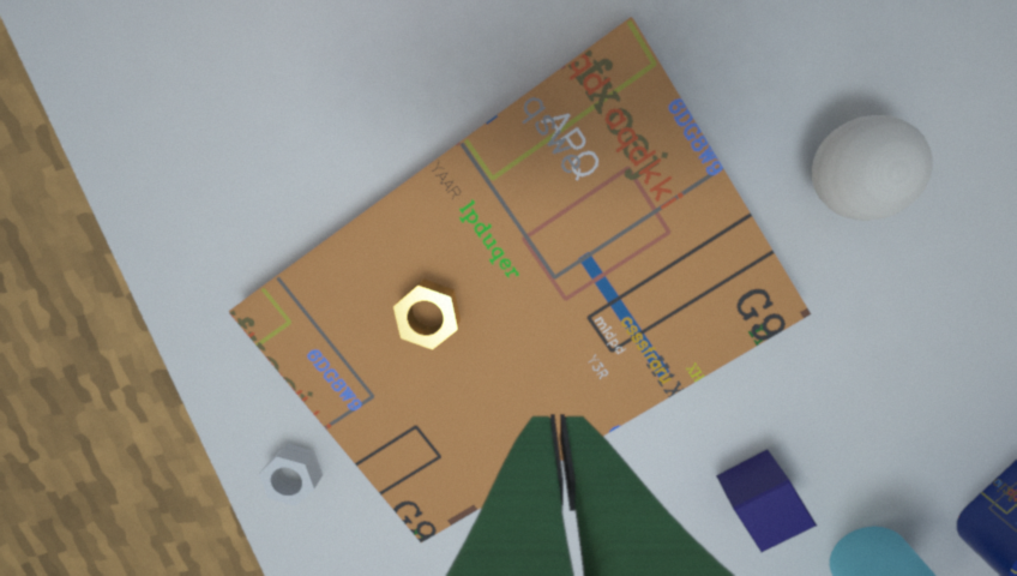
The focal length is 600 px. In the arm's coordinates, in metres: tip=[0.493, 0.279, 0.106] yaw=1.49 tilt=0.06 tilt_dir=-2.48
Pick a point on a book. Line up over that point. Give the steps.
Book: at (545, 280)
Where the gripper would land: (546, 281)
Error right in the picture ≈ -0.001 m
Error up in the picture ≈ 0.001 m
Picture right, in the arm's axes = (cos(yaw), sin(yaw)) = (cos(1.49), sin(1.49)) = (0.081, 0.997)
Picture up, in the arm's axes = (-sin(yaw), cos(yaw)) = (-0.997, 0.081)
Move = error right × picture right + error up × picture up = -0.001 × (0.081, 0.997) + 0.001 × (-0.997, 0.081) = (-0.001, -0.001) m
Goal = tip + move = (0.493, 0.279) + (-0.001, -0.001) = (0.492, 0.278) m
Distance to move = √((-0.001)² + (-0.001)²) = 0.001 m
Lined up before moving (within 0.02 m)? 0.001 < 0.02, so yes
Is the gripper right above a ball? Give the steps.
Ball: at (872, 167)
Where the gripper would land: (546, 281)
Error right in the picture ≈ 0.124 m
Error up in the picture ≈ 0.051 m
Picture right, in the arm's axes = (cos(yaw), sin(yaw)) = (cos(1.49), sin(1.49)) = (0.081, 0.997)
Picture up, in the arm's axes = (-sin(yaw), cos(yaw)) = (-0.997, 0.081)
Move = error right × picture right + error up × picture up = 0.124 × (0.081, 0.997) + 0.051 × (-0.997, 0.081) = (-0.041, 0.128) m
Goal = tip + move = (0.493, 0.279) + (-0.041, 0.128) = (0.452, 0.407) m
Distance to move = √((-0.041)² + 0.128²) = 0.134 m
Lined up (within 0.02 m)? 0.134 ≥ 0.02, so no
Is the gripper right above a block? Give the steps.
Block: at (765, 501)
Where the gripper would land: (546, 281)
Error right in the picture ≈ 0.103 m
Error up in the picture ≈ -0.103 m
Picture right, in the arm's axes = (cos(yaw), sin(yaw)) = (cos(1.49), sin(1.49)) = (0.081, 0.997)
Picture up, in the arm's axes = (-sin(yaw), cos(yaw)) = (-0.997, 0.081)
Move = error right × picture right + error up × picture up = 0.103 × (0.081, 0.997) + (-0.103) × (-0.997, 0.081) = (0.111, 0.094) m
Goal = tip + move = (0.493, 0.279) + (0.111, 0.094) = (0.604, 0.373) m
Distance to move = √(0.111² + 0.094²) = 0.145 m
Lined up (within 0.02 m)? 0.145 ≥ 0.02, so no
